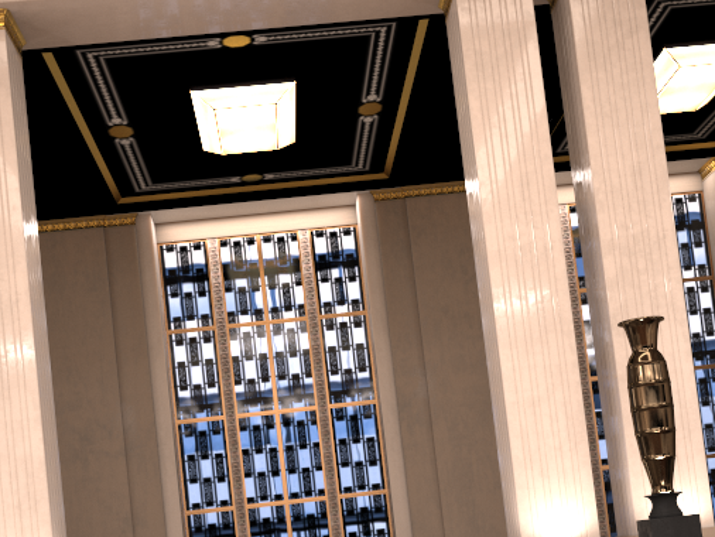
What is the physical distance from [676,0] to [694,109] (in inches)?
122

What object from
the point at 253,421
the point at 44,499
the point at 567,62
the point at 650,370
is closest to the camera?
the point at 650,370

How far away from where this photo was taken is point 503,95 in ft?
38.2

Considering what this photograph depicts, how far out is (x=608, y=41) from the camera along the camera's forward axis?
11813 mm

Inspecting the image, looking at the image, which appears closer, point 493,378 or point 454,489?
point 493,378

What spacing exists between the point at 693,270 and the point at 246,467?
734cm

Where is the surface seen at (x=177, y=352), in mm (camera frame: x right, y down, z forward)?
(-2653, 1237, 18346)

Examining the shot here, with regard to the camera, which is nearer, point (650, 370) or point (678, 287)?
point (650, 370)

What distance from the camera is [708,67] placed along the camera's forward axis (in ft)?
48.9

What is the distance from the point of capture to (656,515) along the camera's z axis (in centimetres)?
951

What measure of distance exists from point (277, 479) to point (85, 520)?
9.27 ft

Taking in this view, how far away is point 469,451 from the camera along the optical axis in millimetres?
17581

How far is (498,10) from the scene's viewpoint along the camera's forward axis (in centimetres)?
1182

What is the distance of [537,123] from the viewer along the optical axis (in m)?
11.6

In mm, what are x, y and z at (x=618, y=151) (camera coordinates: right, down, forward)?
(2360, -1034, 11576)

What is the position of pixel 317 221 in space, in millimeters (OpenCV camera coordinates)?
(-601, -682, 18869)

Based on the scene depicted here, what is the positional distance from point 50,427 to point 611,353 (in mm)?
5105

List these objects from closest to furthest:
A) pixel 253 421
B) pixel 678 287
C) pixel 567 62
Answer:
pixel 678 287 < pixel 567 62 < pixel 253 421

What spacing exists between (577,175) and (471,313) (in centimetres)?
621

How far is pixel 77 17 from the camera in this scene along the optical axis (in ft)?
39.0

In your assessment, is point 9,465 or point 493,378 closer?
point 9,465

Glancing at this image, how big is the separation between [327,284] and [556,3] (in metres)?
7.27

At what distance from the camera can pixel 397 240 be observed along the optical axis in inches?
719
